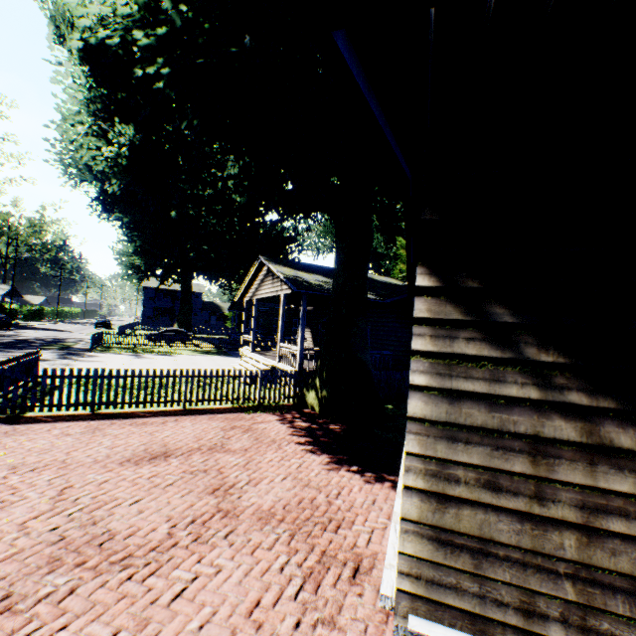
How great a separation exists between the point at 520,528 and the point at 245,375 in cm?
1008

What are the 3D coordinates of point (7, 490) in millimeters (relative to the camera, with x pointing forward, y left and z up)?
(5105, 4986, -2768)

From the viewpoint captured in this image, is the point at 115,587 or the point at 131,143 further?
the point at 131,143

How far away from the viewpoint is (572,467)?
1947 millimetres

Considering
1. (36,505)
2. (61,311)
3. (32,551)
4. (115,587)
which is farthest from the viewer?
(61,311)

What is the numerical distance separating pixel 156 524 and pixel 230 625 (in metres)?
2.04

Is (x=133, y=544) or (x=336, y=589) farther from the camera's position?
(x=133, y=544)

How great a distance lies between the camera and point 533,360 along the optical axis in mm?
2039

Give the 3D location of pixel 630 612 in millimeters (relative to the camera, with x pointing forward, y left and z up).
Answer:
(1828, -1797, -1694)

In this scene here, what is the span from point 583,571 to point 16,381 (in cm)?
1172

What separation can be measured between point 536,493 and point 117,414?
1037 centimetres

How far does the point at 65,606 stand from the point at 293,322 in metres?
24.1

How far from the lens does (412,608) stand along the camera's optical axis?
2.19 m

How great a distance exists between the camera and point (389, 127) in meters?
3.45

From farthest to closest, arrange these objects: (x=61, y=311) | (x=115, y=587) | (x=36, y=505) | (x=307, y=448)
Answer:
1. (x=61, y=311)
2. (x=307, y=448)
3. (x=36, y=505)
4. (x=115, y=587)

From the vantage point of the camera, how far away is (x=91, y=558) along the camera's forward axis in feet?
12.6

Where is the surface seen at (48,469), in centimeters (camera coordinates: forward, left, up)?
(586, 497, -279)

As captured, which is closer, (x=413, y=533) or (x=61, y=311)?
(x=413, y=533)

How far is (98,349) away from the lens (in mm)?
24516

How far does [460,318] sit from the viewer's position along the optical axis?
2.19 meters

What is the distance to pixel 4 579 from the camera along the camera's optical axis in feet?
11.3

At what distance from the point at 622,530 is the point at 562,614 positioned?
63 centimetres

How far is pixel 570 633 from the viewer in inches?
75.2
